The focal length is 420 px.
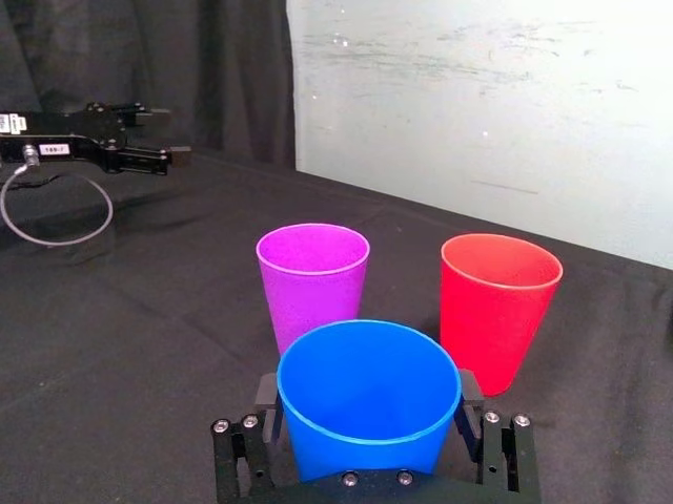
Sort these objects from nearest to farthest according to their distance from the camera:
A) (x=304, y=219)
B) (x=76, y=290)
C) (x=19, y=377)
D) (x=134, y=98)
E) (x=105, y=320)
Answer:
(x=19, y=377)
(x=105, y=320)
(x=76, y=290)
(x=304, y=219)
(x=134, y=98)

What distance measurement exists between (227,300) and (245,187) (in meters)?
0.29

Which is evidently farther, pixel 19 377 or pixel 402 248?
pixel 402 248

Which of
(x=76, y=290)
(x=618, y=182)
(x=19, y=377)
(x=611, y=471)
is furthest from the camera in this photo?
(x=618, y=182)

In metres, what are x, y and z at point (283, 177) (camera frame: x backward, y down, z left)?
(-0.616, -0.120, 0.085)

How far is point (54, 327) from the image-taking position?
0.963 ft

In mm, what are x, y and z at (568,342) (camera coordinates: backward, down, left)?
(-292, 60, -161)

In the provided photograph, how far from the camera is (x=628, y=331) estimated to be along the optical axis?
12.03 inches

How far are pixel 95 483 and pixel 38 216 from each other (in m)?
0.39

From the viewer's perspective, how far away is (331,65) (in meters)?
0.88

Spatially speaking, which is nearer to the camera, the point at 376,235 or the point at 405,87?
the point at 376,235

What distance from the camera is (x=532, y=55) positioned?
648mm

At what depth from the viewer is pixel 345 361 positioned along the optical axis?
0.18 metres

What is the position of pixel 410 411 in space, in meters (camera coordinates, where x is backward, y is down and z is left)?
(-0.176, 0.065, -0.030)

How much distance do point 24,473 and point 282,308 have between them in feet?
0.47

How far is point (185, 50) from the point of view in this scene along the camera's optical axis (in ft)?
2.67

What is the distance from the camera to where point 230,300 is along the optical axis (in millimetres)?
329

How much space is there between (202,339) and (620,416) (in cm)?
26.3

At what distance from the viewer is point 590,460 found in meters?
0.21

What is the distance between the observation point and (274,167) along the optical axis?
666 millimetres

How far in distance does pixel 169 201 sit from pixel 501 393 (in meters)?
0.45

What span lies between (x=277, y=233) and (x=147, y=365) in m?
0.12

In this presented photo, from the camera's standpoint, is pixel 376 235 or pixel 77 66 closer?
pixel 376 235
